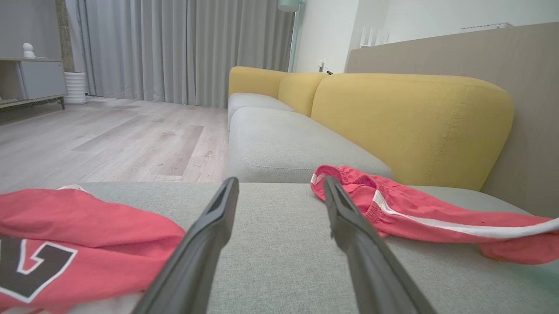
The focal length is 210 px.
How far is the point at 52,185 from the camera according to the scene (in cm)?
92.5

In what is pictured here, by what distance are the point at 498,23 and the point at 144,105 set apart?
135.15 inches

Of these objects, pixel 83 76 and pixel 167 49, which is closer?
pixel 83 76

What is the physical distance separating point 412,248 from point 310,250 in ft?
0.48

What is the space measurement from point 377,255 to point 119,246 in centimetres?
19.8

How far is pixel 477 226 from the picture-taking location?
275 mm

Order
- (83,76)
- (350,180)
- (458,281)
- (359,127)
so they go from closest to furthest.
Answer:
(458,281) → (350,180) → (359,127) → (83,76)

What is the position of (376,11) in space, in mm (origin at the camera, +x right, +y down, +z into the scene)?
(772, -1245, 1666)

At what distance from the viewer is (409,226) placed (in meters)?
0.29

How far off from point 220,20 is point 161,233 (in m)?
3.64

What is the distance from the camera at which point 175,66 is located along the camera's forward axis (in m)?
3.10

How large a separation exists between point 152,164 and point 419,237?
4.495 ft

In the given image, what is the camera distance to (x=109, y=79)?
2951 mm

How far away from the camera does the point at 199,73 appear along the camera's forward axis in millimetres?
3208

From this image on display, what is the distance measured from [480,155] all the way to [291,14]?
11.227 feet

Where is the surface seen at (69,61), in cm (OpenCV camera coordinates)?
(-236.6, -118.1, 226.6)

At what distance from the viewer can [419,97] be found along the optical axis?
748 mm

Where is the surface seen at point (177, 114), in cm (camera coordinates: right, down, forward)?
(-123.3, -62.7, 257.0)

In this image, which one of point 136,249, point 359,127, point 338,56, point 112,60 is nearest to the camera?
point 136,249

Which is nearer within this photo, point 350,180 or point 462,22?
point 350,180

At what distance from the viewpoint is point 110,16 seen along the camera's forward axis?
2.70 meters

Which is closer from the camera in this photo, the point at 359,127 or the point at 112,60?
the point at 359,127

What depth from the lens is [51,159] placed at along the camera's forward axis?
3.714ft
